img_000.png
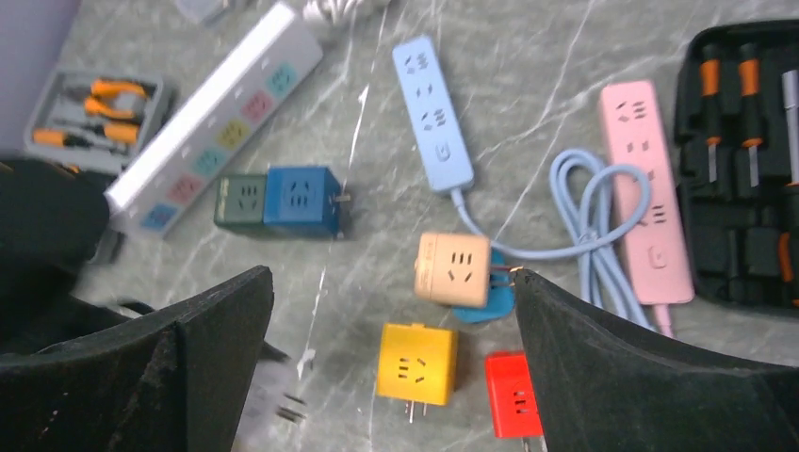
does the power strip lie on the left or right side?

left

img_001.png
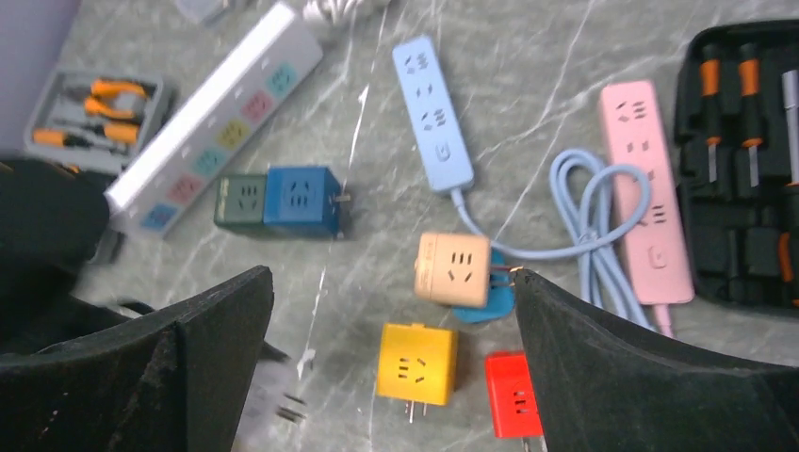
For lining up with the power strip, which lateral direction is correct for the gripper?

left

